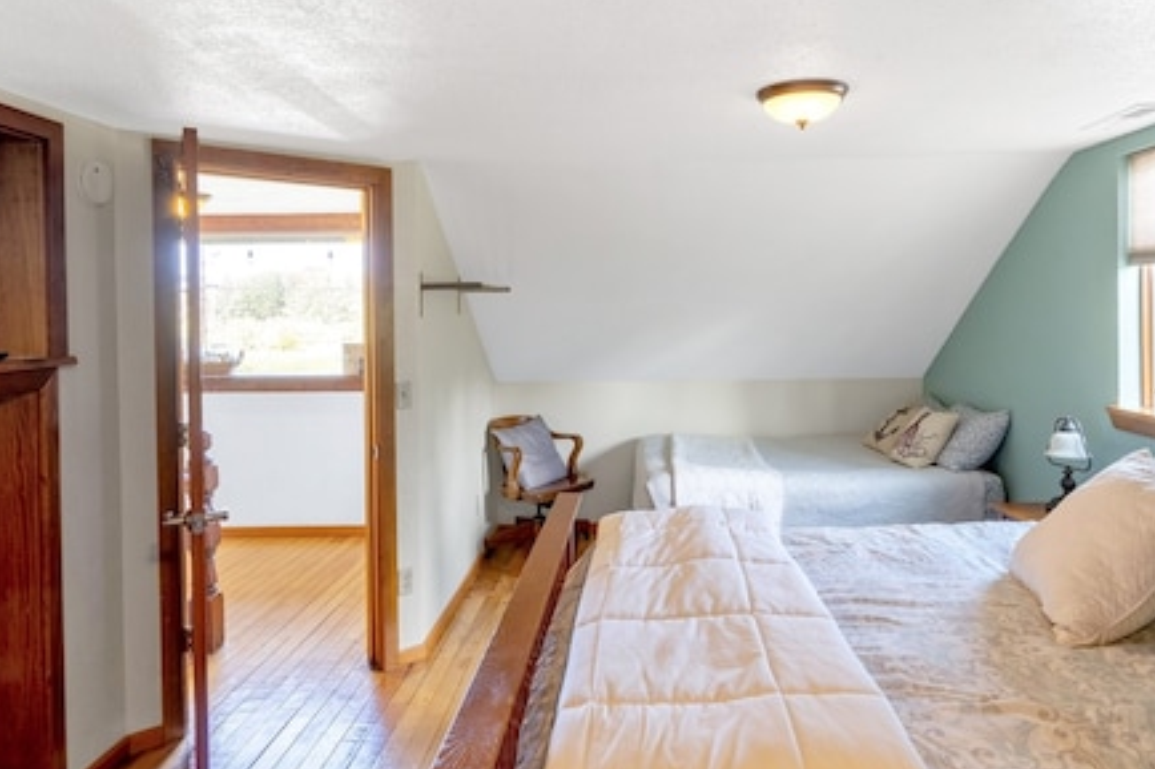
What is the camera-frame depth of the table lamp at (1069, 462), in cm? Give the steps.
Edge pixels: (1060, 416), (1060, 502)
Physical span across the line of sight ≈ 34.6 cm
Apparent span = 502 - 416 = 86 px
Focal length ≈ 690 px
Depth = focal length · physical span / apparent span = 690 · 34.6 / 86 = 277.6 cm
